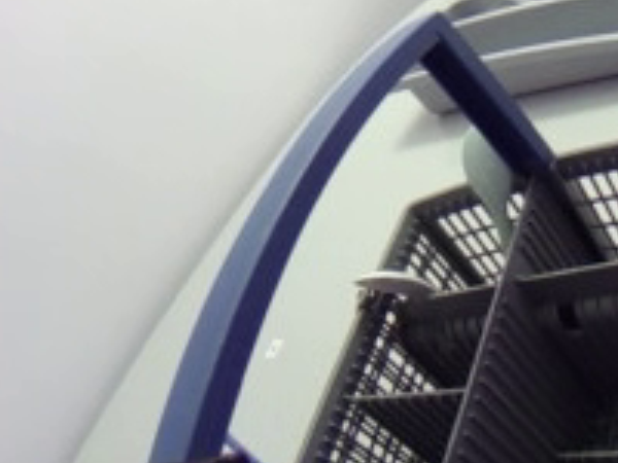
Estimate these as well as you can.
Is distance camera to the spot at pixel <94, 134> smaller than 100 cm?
yes
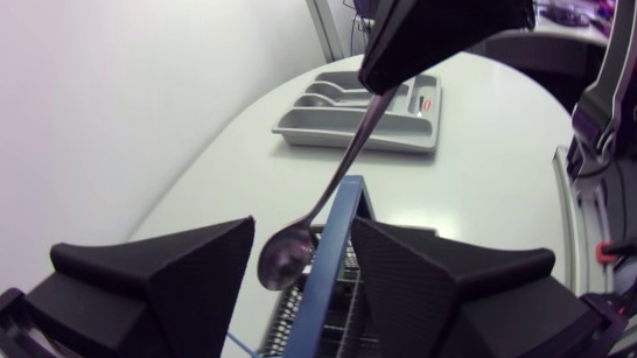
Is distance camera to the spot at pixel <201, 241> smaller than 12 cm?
yes
